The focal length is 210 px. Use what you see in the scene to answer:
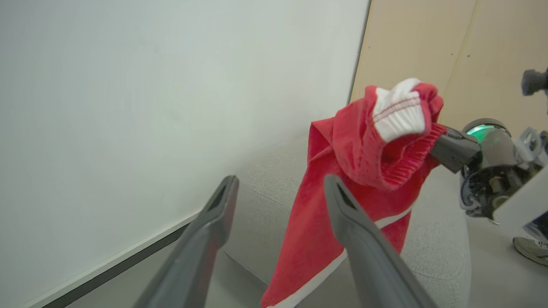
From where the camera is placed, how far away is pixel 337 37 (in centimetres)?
127.3

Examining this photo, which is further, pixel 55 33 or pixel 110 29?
pixel 110 29

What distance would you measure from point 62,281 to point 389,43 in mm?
1740

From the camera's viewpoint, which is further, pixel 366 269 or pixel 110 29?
pixel 110 29

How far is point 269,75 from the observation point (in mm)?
895

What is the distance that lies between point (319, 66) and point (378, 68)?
17.00 inches

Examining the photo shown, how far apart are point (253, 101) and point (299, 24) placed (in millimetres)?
419

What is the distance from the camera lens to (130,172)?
1.832ft

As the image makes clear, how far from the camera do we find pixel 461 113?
1.097 metres

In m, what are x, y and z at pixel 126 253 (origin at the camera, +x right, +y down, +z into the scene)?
(-0.433, 0.292, 0.601)

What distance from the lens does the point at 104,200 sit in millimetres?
525

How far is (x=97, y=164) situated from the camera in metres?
0.491

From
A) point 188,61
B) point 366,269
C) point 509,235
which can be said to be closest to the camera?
point 366,269

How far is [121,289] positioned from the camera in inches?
22.64

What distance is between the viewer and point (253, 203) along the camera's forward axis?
1.587ft

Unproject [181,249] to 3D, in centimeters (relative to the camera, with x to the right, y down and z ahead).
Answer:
(-2.9, 3.0, 6.6)

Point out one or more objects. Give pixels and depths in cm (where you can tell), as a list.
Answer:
- cushion (266, 190): 49.5 cm
- garment (358, 172)

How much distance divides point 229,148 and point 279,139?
1.094 feet
